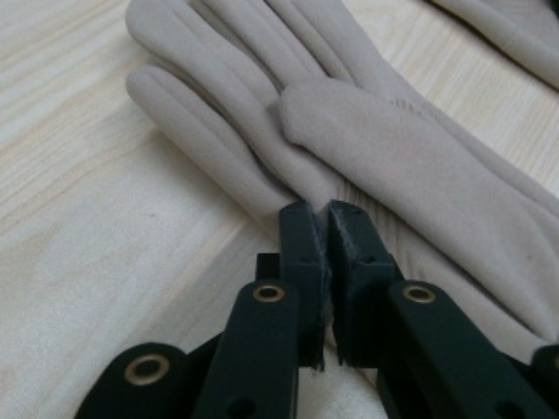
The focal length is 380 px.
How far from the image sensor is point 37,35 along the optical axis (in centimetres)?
13.5

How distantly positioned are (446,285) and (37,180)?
120 millimetres

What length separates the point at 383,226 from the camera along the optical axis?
0.330 ft

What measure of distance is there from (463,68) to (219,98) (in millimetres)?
110

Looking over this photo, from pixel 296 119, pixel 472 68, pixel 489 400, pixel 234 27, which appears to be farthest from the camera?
pixel 472 68

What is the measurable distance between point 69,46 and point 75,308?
3.65 inches

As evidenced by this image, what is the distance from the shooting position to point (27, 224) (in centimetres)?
11.0

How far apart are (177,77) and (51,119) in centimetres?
4.9

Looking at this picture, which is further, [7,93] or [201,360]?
[7,93]

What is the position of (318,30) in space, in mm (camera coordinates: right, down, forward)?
(13, -58, 123)

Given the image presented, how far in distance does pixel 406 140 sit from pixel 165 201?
2.86 inches

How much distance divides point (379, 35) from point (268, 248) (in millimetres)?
110

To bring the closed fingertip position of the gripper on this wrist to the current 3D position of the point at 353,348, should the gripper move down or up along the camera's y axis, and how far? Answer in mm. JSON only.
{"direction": "down", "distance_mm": 21}

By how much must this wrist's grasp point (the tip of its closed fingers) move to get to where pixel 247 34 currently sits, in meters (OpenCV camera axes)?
(-0.022, -0.061, 0.003)

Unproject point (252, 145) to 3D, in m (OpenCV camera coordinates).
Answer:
(-0.007, -0.017, 0.100)

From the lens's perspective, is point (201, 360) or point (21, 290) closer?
point (201, 360)

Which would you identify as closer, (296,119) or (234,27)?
(296,119)

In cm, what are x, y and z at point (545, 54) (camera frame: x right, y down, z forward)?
(11.2, -6.5, 15.5)

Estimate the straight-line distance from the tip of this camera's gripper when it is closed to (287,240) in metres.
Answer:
0.032

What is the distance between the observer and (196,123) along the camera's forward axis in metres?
0.097

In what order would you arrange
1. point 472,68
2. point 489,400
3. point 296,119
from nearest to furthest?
point 489,400
point 296,119
point 472,68

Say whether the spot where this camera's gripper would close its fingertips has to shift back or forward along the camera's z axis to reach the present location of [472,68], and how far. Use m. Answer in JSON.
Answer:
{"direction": "forward", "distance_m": 0.041}

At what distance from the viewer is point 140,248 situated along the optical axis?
0.363ft

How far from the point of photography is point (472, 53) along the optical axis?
0.518ft

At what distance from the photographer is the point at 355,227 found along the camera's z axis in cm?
8.7

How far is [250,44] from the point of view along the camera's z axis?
0.382ft

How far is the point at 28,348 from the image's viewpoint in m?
0.098
